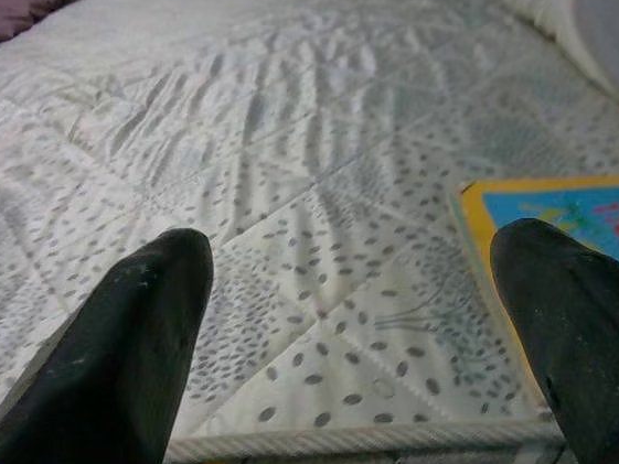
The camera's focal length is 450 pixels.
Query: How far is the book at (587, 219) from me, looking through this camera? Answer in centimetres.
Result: around 27.9cm
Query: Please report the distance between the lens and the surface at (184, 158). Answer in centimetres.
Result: around 42.6cm
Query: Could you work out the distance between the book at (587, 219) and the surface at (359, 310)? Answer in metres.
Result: around 0.160m
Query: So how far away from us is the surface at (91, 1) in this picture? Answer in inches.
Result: around 44.6in
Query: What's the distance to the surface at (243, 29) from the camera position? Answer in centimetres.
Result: around 73.7cm
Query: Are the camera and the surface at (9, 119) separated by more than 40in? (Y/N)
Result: N
